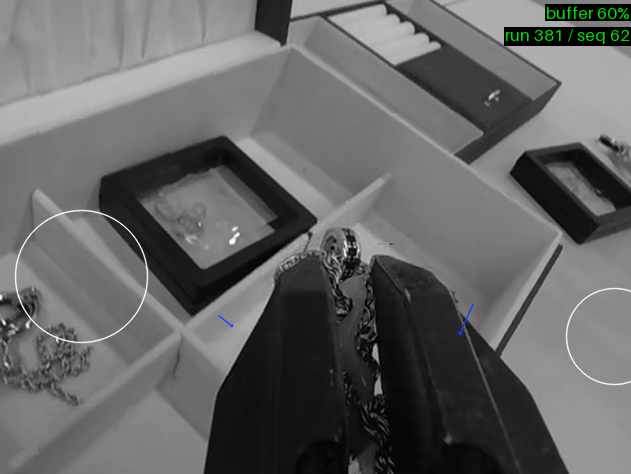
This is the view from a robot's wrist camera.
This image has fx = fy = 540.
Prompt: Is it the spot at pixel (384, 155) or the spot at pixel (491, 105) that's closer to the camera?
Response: the spot at pixel (384, 155)

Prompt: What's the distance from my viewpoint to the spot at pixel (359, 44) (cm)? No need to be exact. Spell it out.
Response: thirty-seven centimetres

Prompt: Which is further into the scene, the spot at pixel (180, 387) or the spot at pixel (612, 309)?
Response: the spot at pixel (612, 309)

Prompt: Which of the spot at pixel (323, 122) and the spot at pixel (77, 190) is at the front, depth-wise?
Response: the spot at pixel (77, 190)

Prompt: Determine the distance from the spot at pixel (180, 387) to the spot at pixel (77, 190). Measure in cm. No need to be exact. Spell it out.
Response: nine centimetres

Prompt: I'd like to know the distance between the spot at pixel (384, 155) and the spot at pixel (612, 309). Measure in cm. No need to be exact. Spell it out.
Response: sixteen centimetres

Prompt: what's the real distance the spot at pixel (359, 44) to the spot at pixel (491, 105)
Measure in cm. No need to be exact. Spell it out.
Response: ten centimetres

